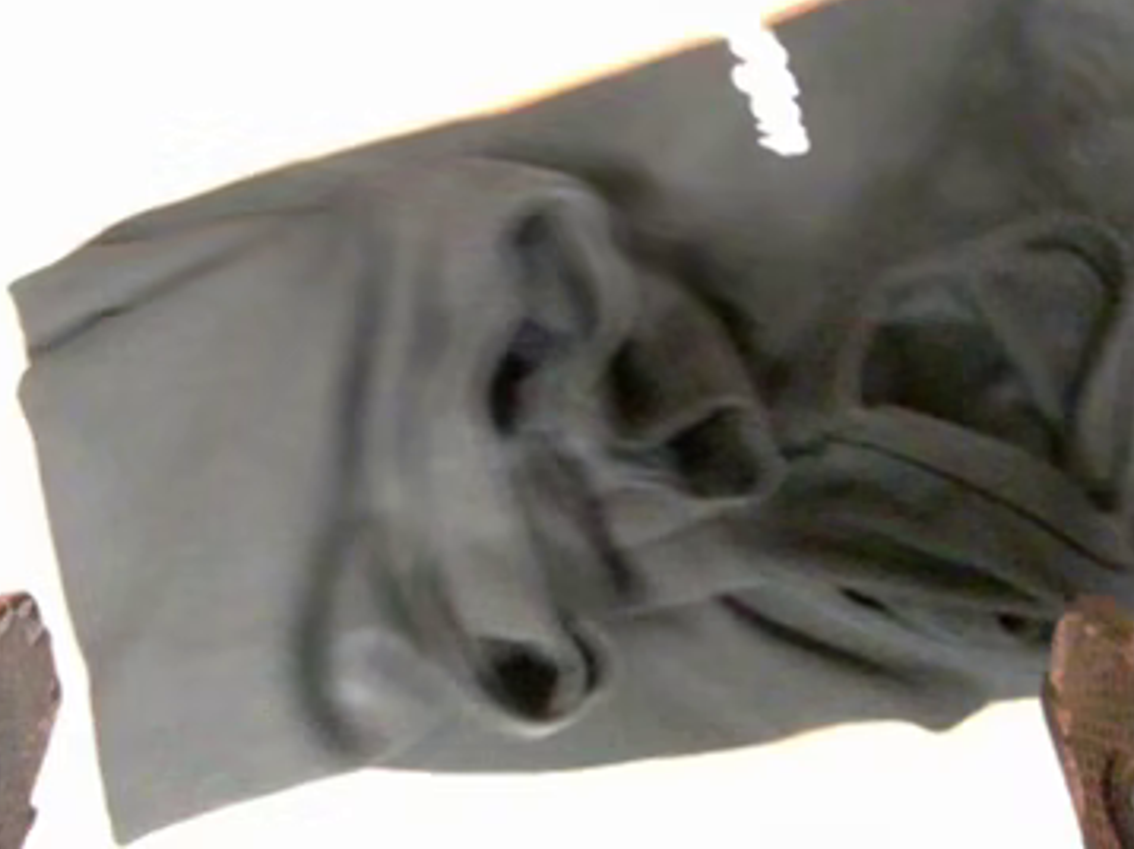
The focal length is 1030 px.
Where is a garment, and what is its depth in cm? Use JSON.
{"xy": [609, 438], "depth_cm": 26.1}
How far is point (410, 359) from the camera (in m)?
0.274
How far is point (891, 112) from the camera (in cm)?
29.2
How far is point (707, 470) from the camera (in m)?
0.266
